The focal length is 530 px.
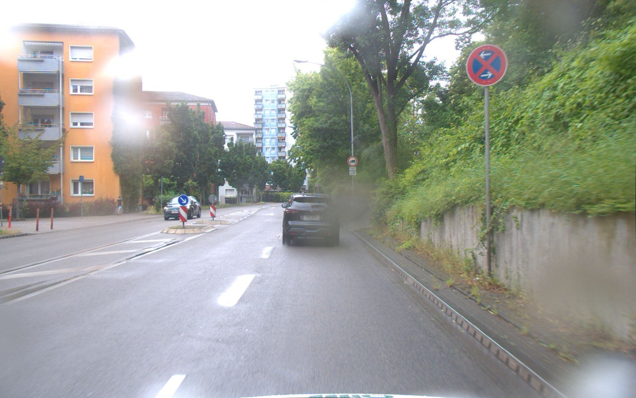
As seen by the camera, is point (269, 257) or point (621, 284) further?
point (269, 257)

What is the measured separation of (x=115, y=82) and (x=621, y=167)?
156 ft

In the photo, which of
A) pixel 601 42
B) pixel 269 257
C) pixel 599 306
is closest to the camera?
pixel 599 306

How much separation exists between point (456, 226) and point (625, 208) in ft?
18.9

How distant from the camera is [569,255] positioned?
19.7 feet

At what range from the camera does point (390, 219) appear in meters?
18.6

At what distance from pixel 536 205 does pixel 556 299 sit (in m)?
1.19

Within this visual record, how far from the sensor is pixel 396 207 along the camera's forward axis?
17.4m

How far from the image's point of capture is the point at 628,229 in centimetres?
488

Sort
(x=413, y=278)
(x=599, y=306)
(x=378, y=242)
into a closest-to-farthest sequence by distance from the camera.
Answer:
(x=599, y=306) → (x=413, y=278) → (x=378, y=242)

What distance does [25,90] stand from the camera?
46.0 m

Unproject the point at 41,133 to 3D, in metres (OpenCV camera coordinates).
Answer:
(-23.67, -4.97, 44.94)

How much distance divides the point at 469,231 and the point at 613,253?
14.5 feet

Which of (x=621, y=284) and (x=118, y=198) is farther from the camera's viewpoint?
(x=118, y=198)

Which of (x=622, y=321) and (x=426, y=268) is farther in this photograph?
(x=426, y=268)

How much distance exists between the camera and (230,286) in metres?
8.97

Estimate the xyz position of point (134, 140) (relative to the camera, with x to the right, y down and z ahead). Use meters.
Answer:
(-17.78, -4.99, 50.39)

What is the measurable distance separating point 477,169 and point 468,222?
136cm

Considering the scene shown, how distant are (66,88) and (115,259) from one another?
3934 cm

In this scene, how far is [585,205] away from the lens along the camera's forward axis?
559 cm

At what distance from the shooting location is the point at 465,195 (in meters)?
9.54

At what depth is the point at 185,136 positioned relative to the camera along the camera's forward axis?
56250 millimetres

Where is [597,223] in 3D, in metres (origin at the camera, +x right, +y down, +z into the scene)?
(2.77, 0.27, 5.40)
